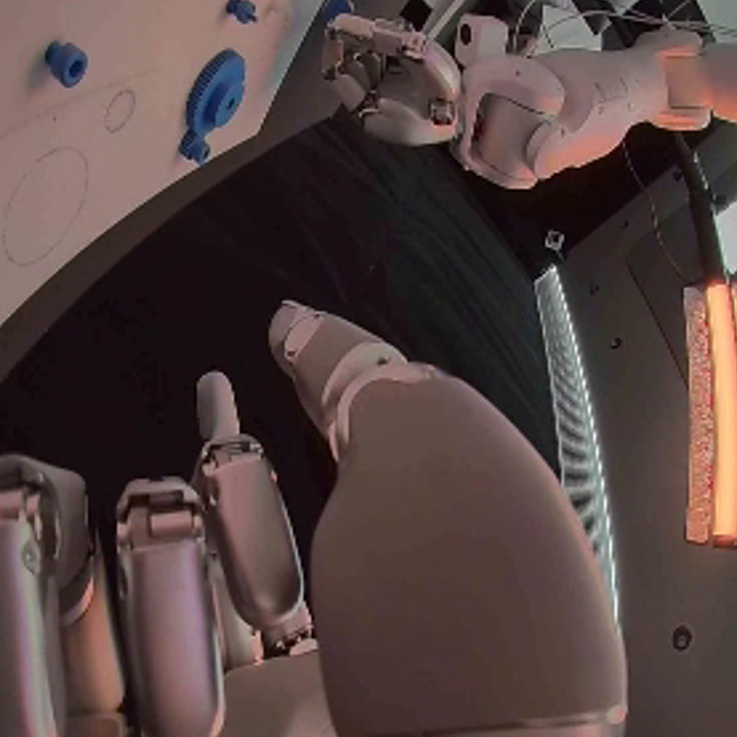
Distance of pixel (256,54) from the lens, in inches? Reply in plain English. The estimated depth of pixel (256,54) from the camera is 10.7 in.
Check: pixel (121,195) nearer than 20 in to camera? Yes.
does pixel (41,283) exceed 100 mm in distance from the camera Yes.
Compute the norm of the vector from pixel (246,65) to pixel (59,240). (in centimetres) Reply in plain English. The direct distance between pixel (246,65) and pixel (59,240) works out to 19.7 cm.
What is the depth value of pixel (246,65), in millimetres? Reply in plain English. The depth of pixel (246,65) is 270 mm.
